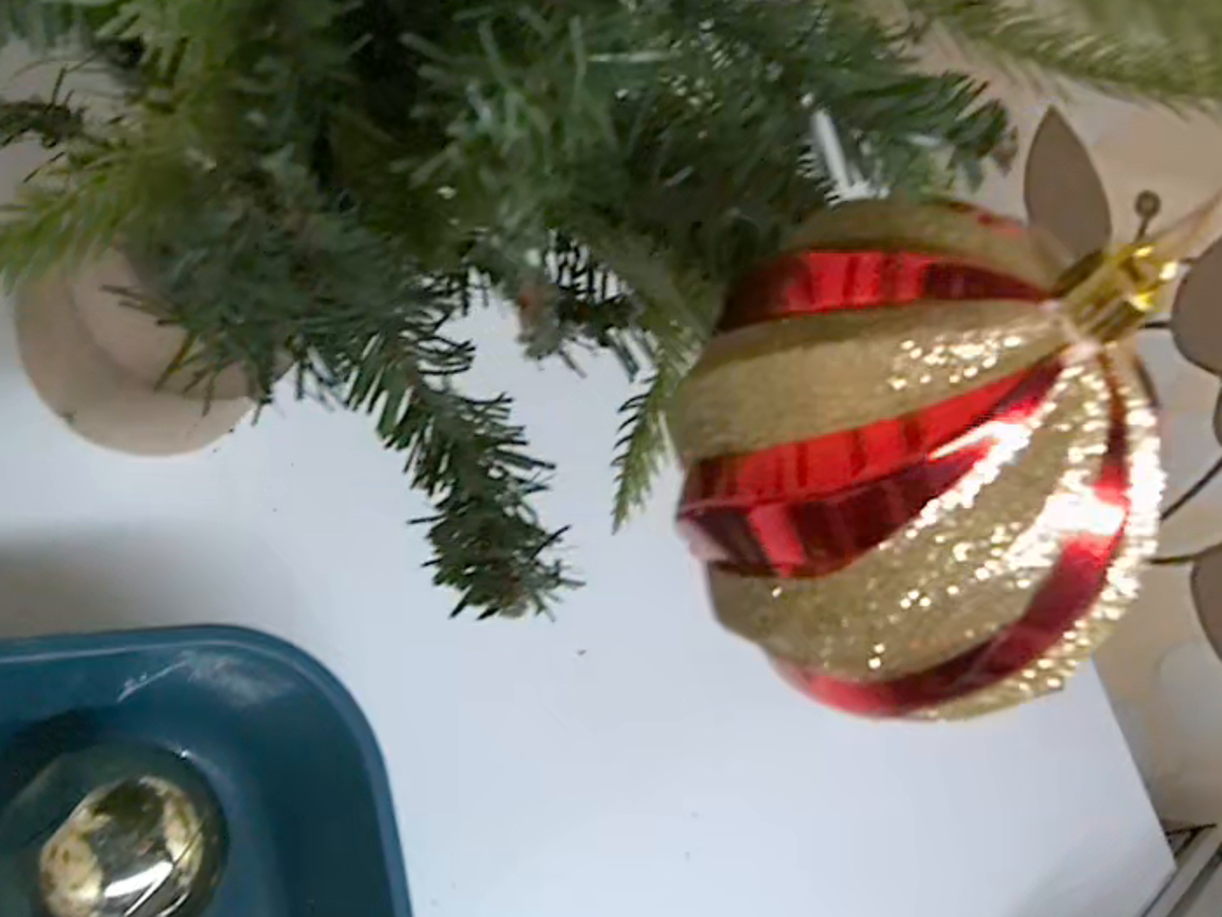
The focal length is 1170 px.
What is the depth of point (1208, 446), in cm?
75.5
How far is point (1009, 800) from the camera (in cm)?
63.8
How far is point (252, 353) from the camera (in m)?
0.22
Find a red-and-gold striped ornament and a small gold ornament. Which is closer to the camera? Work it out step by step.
Red-and-gold striped ornament: pixel (927, 458), depth ≈ 17.7 cm
Small gold ornament: pixel (116, 860), depth ≈ 30.1 cm
Depths: 17.7 < 30.1
Closer to the camera: red-and-gold striped ornament
